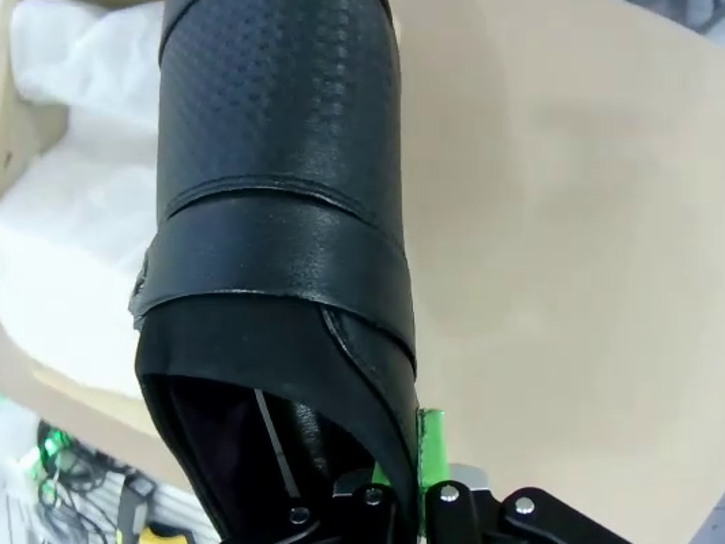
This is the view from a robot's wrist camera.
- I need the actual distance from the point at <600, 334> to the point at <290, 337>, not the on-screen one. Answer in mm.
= 364
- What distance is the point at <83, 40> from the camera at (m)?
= 0.309
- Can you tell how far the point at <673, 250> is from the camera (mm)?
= 357
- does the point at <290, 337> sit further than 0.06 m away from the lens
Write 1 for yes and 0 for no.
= 1
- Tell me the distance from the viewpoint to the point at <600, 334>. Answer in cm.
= 38.8
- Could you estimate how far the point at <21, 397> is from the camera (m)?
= 0.555
